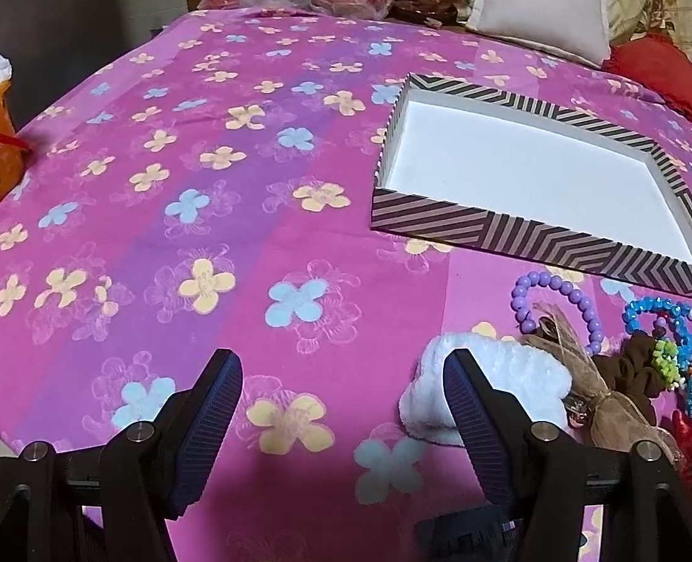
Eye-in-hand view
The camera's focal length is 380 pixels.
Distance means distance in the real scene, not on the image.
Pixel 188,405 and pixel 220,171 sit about 280mm from each other.
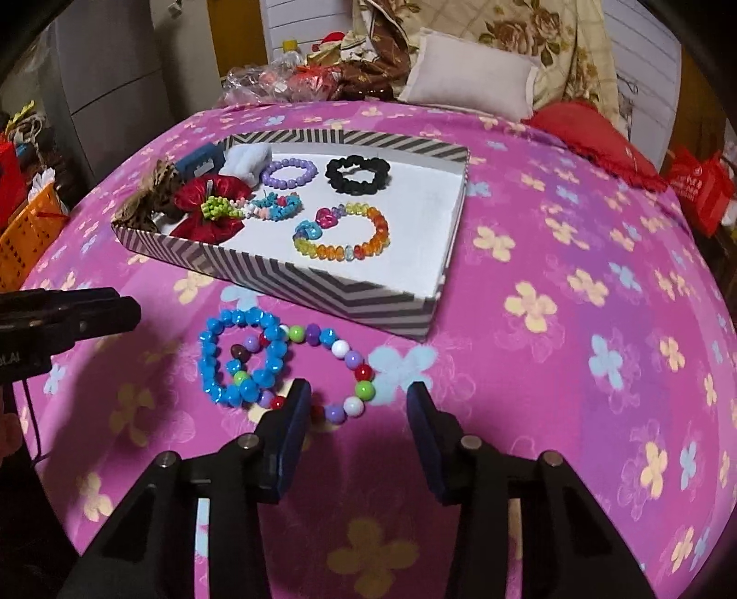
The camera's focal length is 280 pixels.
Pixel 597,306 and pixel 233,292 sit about 274mm from each other.
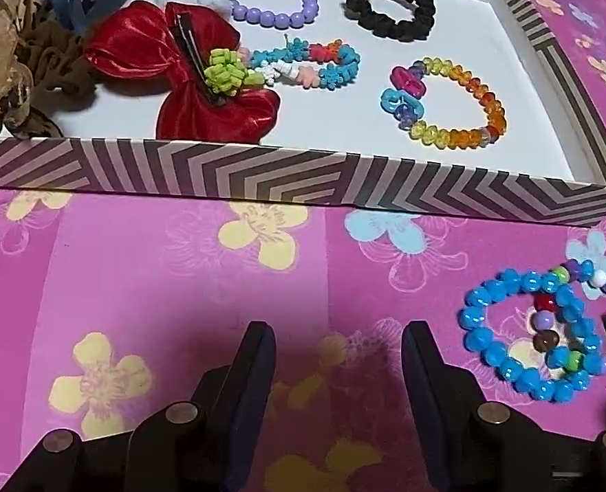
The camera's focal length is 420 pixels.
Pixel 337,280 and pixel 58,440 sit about 118mm from each other.
